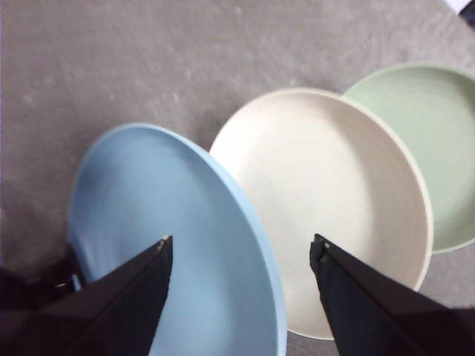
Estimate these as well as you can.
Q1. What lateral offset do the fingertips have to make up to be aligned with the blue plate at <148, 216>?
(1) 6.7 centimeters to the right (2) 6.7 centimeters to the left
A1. 2

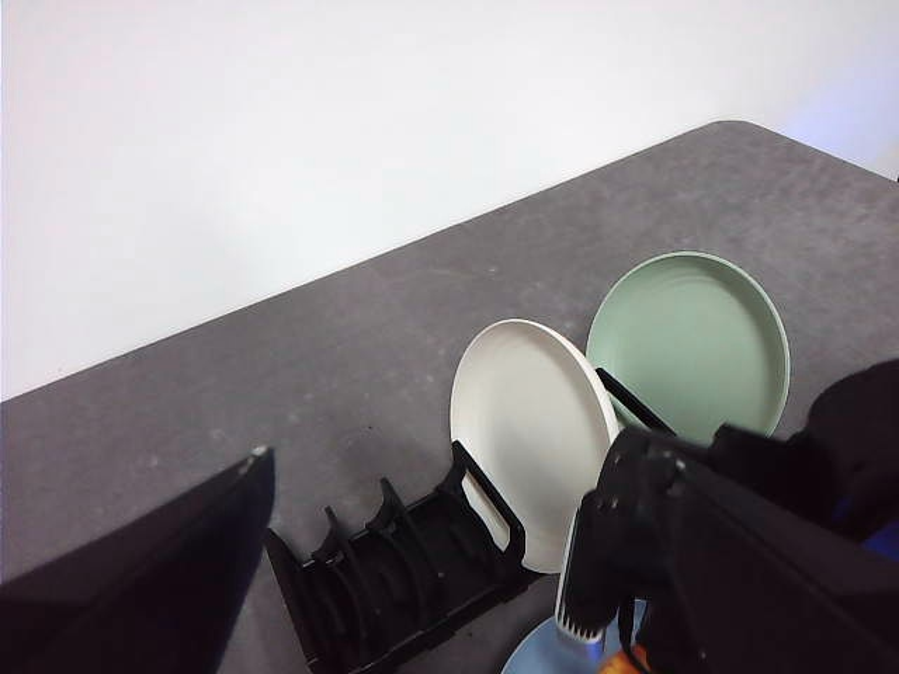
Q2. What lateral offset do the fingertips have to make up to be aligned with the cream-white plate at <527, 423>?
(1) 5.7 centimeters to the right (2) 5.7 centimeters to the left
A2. 1

